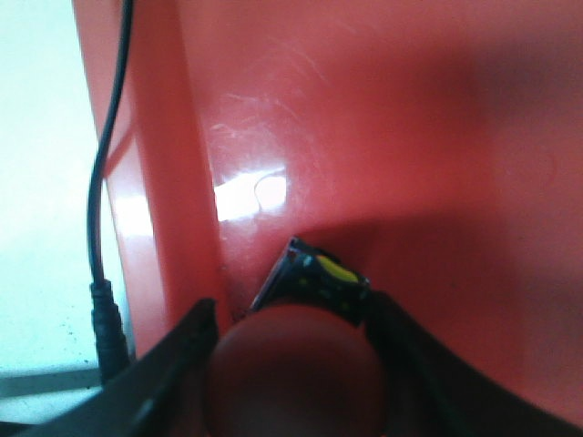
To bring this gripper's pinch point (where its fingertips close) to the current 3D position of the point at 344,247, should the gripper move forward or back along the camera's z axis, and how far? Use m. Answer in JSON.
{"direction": "forward", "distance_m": 0.048}

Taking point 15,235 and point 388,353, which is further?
point 15,235

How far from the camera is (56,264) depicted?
0.173 metres

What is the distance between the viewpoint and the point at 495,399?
0.225ft

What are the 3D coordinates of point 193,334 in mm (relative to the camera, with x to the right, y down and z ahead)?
(-20, 26, 93)

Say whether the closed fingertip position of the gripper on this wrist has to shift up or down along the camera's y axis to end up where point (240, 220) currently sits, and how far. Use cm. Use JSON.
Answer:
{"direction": "up", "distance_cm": 2.7}

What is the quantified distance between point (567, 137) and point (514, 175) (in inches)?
0.87

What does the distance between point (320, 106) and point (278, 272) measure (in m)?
0.066

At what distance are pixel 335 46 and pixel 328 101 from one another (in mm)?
19

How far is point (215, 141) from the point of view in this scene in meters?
0.162

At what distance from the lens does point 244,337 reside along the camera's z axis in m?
0.088

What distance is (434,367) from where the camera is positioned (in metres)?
0.079

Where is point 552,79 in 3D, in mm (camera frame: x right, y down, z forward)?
(91, -44, 157)

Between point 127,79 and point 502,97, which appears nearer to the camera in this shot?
point 127,79

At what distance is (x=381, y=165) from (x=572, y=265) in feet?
0.251

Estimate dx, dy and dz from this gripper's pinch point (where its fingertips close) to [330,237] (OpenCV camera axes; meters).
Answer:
(0.012, -0.021, 0.048)

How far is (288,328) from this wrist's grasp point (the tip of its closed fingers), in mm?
31

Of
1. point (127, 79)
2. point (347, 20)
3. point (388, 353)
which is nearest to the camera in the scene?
point (388, 353)

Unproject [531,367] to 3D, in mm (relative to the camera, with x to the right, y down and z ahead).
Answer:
(87, 57, 163)

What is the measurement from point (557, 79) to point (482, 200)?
0.048 meters

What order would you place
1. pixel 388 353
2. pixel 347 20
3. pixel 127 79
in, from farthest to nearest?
pixel 347 20 > pixel 127 79 > pixel 388 353

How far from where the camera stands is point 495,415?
0.064 m

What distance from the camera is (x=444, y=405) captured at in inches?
2.69

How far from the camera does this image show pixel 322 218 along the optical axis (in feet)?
0.539

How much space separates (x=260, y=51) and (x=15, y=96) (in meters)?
0.092

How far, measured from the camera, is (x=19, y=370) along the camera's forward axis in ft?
0.579
